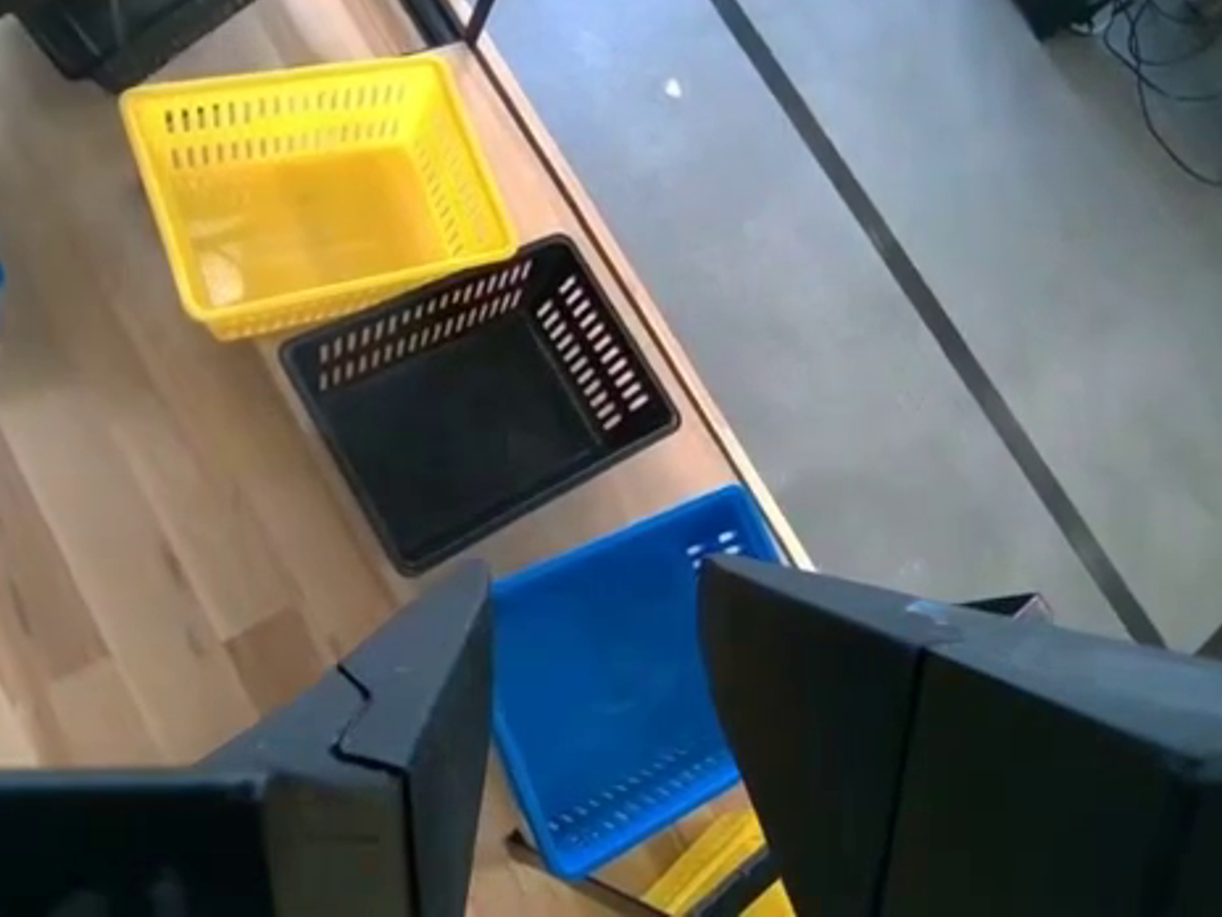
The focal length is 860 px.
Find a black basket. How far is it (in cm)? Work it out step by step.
Pixel: (480, 388)
Opposite edges: (341, 465), (612, 312)
Size in pixels = sqrt((612 - 341)**2 + (465 - 312)**2) = 311 px
Actual size ~ 15.9 cm
Distance = focal length * actual size / size in pixels = 860 * 15.9 / 311 = 44.0 cm
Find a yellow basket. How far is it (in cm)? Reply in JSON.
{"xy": [322, 188], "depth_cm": 48.9}
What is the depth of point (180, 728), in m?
0.386
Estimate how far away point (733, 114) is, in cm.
186.7
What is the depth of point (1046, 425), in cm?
189.2
